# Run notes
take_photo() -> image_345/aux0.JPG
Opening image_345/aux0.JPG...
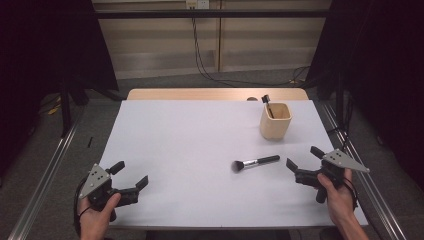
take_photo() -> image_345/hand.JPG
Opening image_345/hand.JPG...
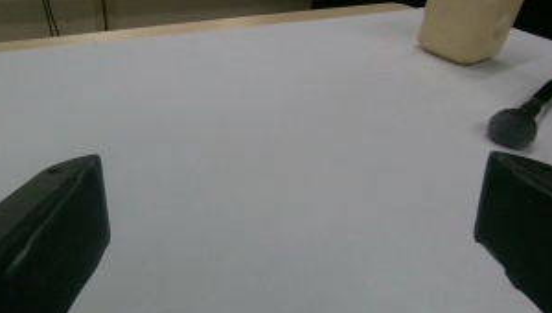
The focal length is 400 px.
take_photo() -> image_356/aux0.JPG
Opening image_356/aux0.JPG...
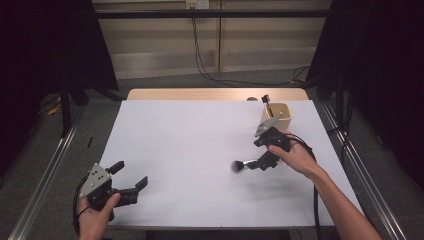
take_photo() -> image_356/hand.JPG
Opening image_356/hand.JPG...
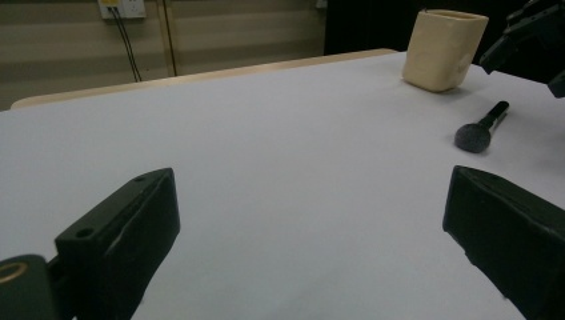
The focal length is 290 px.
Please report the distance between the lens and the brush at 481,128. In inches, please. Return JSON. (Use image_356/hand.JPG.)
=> {"estimate_in": 12.3}
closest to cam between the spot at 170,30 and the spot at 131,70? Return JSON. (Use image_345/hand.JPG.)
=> {"estimate": "spot at 131,70"}
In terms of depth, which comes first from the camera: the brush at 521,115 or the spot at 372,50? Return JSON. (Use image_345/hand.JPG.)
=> {"estimate": "brush at 521,115"}
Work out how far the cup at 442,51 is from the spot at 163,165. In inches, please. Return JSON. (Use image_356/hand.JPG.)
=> {"estimate_in": 16.4}
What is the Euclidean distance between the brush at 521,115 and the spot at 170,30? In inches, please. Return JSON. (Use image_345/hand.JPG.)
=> {"estimate_in": 16.5}
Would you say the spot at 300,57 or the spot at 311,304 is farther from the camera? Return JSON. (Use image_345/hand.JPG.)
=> {"estimate": "spot at 300,57"}
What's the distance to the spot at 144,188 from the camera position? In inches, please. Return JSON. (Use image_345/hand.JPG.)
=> {"estimate_in": 9.5}
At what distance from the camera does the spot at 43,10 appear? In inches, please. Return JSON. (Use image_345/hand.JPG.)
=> {"estimate_in": 50.4}
